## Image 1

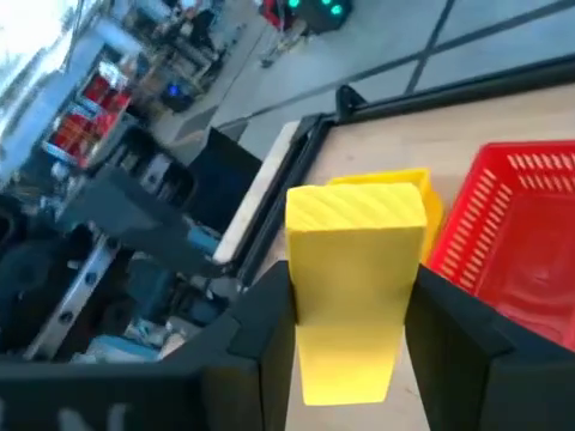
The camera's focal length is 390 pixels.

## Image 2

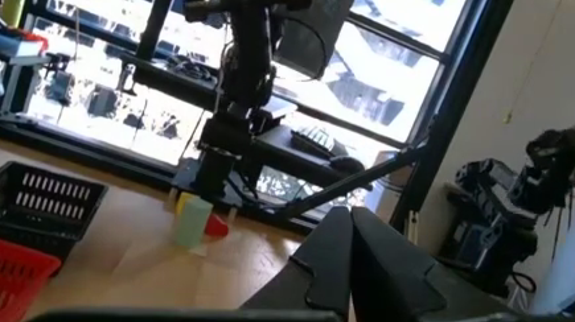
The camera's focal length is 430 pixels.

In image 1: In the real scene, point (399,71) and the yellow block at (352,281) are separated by 2.37 meters, point to point.
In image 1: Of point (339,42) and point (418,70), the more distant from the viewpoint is point (339,42).
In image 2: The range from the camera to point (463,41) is 3.39 meters.
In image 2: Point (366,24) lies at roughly 3.44 meters from the camera.
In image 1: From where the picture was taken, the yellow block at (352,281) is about 0.09 meters away.
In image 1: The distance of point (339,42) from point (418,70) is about 1.32 meters.
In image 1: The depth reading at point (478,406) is 0.06 meters.
